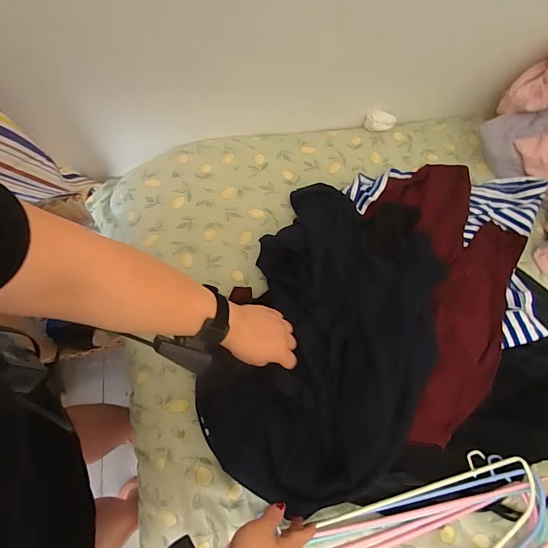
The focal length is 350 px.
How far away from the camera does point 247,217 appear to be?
0.65 meters

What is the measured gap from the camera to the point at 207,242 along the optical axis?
2.100ft

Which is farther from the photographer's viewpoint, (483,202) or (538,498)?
(483,202)

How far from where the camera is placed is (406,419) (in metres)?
0.48

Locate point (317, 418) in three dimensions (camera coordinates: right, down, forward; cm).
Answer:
(6.0, 20.0, 48.8)

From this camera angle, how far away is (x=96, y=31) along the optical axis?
1.484 feet

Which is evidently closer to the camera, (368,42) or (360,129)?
(368,42)

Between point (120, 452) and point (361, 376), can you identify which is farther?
point (120, 452)

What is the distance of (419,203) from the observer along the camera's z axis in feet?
2.08

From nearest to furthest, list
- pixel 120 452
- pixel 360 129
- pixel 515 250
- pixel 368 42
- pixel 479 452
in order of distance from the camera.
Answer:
pixel 368 42 → pixel 479 452 → pixel 515 250 → pixel 360 129 → pixel 120 452

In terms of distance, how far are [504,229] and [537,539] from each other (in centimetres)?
46.6

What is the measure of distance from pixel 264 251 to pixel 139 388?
1.005ft

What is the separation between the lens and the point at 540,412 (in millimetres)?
533

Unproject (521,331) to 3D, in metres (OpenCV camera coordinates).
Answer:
(0.400, 0.093, 0.568)

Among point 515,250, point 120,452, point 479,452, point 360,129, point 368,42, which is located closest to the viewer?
point 368,42

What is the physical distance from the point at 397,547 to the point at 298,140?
2.303ft

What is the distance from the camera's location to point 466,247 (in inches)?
24.24

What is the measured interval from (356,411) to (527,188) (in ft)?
1.69

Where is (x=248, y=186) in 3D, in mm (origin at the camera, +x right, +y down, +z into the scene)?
(-47, -165, 664)

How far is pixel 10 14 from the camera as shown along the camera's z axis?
43.9cm

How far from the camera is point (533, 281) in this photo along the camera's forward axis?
2.009 ft

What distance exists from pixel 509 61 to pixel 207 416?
0.73 meters

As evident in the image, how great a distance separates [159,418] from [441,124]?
2.532 ft
